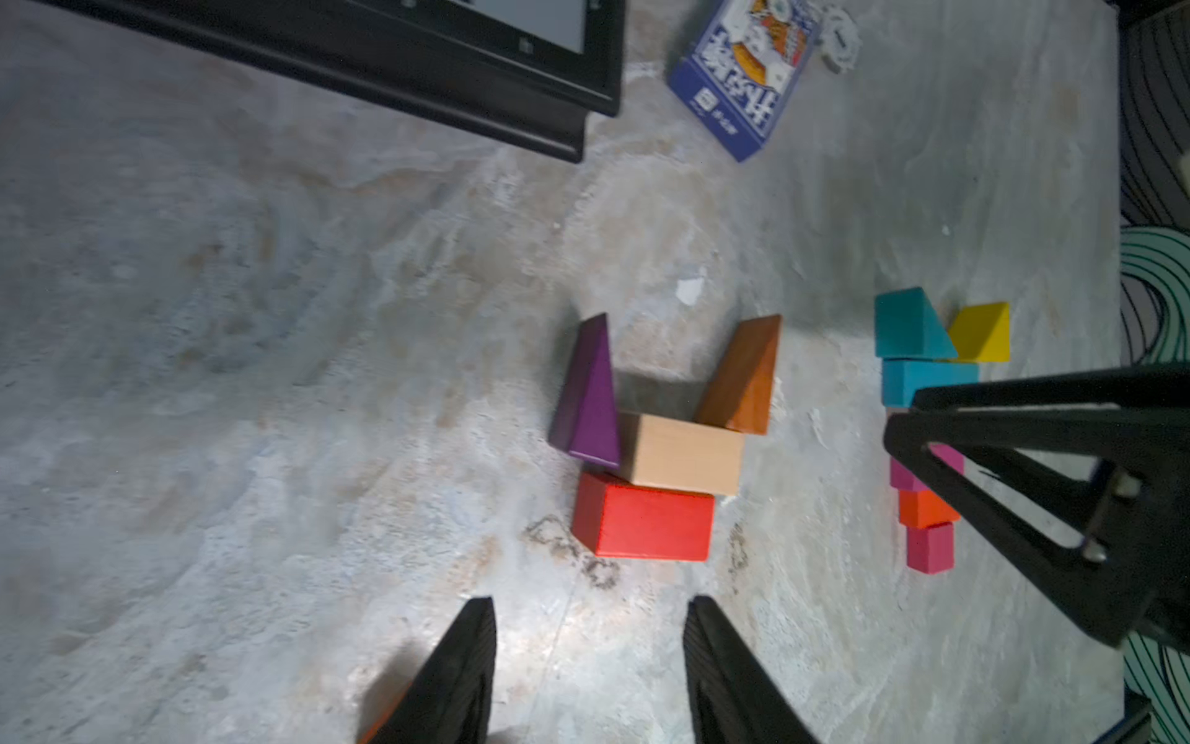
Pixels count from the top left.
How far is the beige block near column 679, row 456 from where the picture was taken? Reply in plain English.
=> I'd say 7.4 in.
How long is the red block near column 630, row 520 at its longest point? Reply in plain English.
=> 2.5 in, roughly.
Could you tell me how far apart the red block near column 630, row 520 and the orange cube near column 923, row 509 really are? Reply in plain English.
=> That's roughly 9.4 in.
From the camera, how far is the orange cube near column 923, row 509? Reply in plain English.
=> Around 11.2 in.
